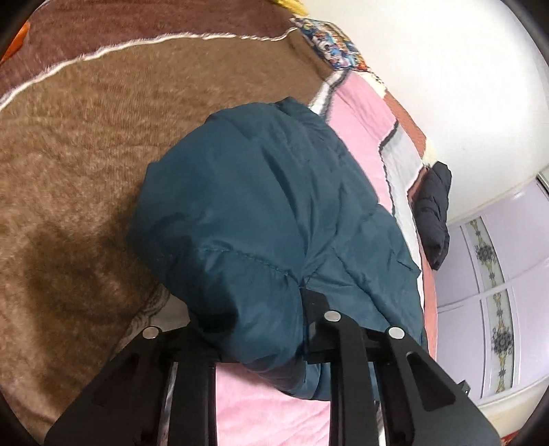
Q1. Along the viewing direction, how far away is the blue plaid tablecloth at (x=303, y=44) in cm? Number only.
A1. Not in frame

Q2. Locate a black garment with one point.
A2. (x=434, y=213)

